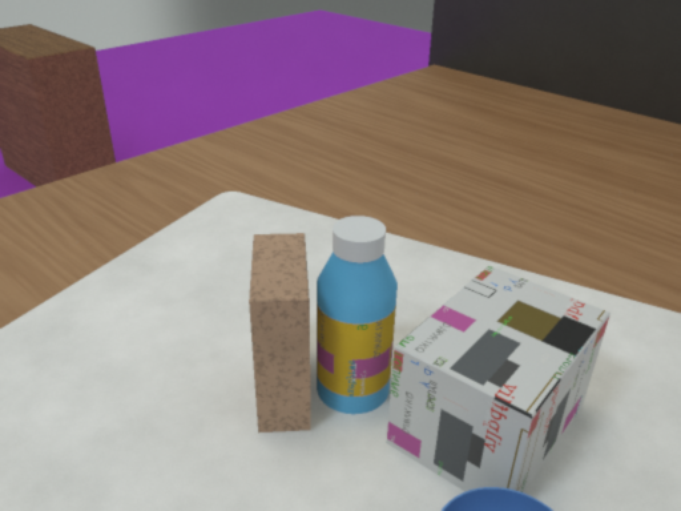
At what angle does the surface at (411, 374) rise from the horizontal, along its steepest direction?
approx. 90 degrees

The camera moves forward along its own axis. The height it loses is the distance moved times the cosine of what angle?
approx. 58 degrees

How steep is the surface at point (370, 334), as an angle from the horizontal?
approx. 90 degrees

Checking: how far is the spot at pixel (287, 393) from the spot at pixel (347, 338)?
approx. 1.9 inches

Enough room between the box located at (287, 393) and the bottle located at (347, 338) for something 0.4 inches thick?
no

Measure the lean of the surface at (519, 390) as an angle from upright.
approx. 90 degrees

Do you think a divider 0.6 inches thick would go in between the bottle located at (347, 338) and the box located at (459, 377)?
yes

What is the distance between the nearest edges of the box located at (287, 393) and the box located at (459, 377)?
approx. 1.8 inches

